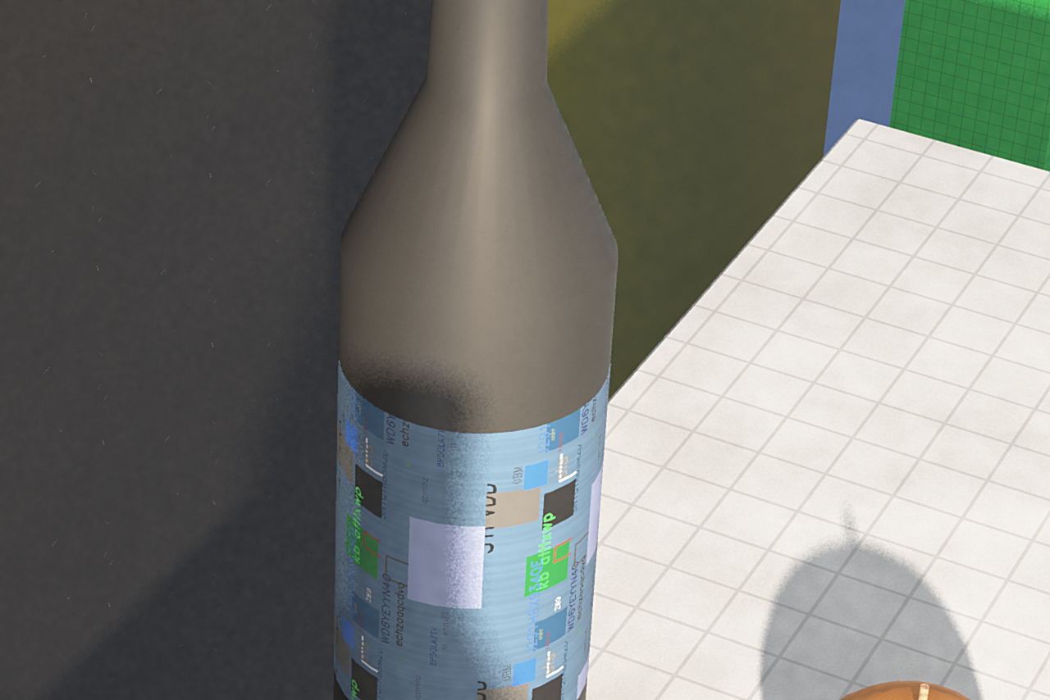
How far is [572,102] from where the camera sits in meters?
2.13

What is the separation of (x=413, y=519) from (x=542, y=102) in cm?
12.4

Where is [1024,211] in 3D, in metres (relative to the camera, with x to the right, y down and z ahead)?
(0.199, -0.055, 1.249)

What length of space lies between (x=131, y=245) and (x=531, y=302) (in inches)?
15.81

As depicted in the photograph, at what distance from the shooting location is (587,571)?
898mm

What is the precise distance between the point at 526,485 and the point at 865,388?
0.31 meters

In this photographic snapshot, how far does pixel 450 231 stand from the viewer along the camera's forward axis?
0.82m

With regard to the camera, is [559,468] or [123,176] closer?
[559,468]

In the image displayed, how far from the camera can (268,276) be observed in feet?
4.30

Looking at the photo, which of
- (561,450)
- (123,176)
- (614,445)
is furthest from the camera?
(123,176)

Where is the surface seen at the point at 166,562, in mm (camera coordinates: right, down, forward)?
(-149, 89, 1302)

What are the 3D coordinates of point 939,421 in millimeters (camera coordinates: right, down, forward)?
(149, 26, 1123)

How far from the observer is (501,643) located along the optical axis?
2.903 ft

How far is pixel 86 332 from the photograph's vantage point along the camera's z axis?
1.18 m

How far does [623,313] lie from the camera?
7.705 feet

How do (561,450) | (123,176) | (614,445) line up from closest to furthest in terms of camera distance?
1. (561,450)
2. (614,445)
3. (123,176)

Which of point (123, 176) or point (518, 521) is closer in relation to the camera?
point (518, 521)

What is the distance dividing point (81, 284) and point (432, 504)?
1.143ft

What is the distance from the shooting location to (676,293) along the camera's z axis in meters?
2.45

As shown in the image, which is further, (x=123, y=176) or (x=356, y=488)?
(x=123, y=176)

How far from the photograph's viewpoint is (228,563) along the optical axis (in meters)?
1.36

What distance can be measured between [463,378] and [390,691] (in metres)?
0.12

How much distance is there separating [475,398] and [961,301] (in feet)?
1.31
